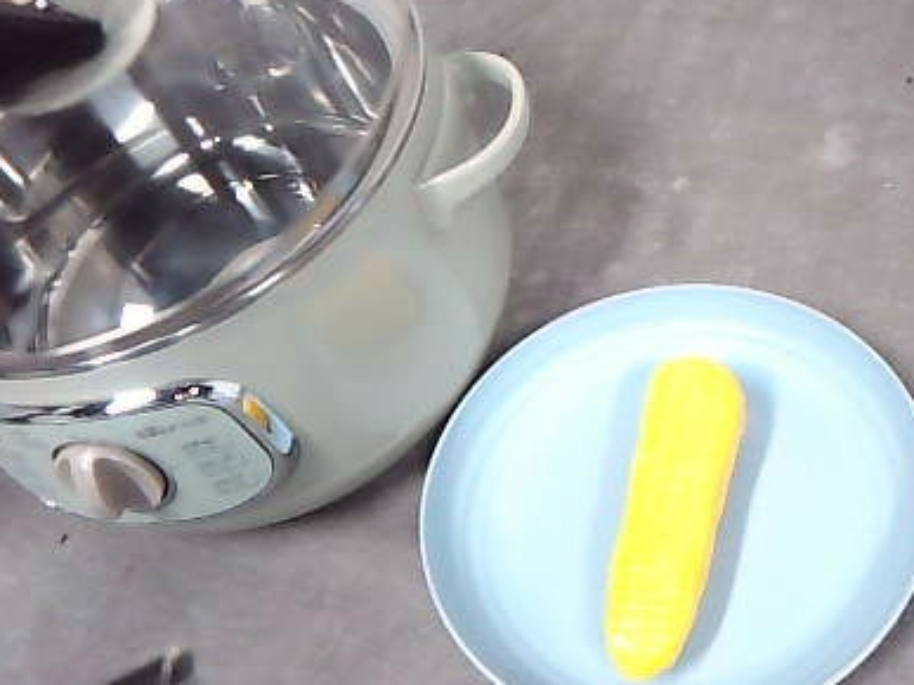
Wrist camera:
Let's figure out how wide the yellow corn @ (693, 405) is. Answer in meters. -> around 0.034 meters
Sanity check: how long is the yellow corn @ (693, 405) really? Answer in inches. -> around 5.0 inches
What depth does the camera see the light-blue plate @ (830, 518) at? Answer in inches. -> around 16.2 inches
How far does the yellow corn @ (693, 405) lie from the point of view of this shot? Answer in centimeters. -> around 40.8 centimeters
